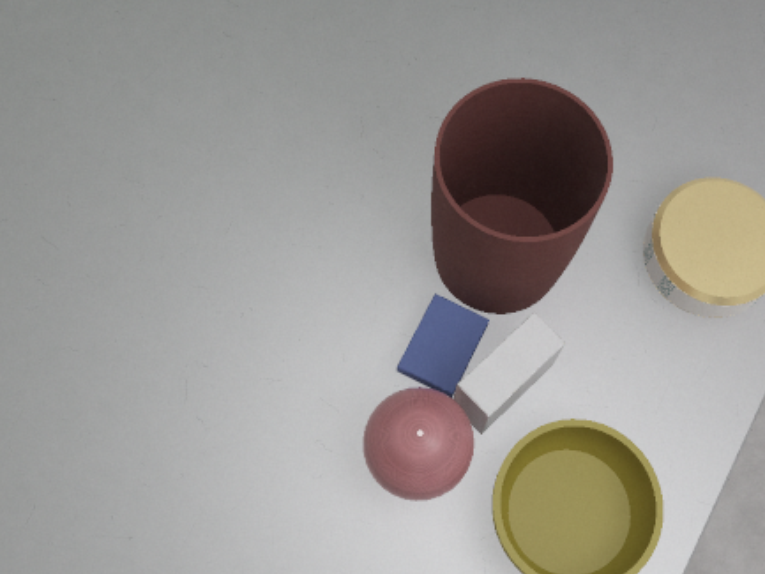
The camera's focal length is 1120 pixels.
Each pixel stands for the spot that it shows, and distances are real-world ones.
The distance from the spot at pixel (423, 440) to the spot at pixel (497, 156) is 17.9 cm.
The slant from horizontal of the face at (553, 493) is 0 degrees.
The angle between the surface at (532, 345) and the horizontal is 0 degrees.
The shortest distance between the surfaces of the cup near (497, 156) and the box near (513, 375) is 1.3 cm.
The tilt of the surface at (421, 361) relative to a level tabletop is 0 degrees.
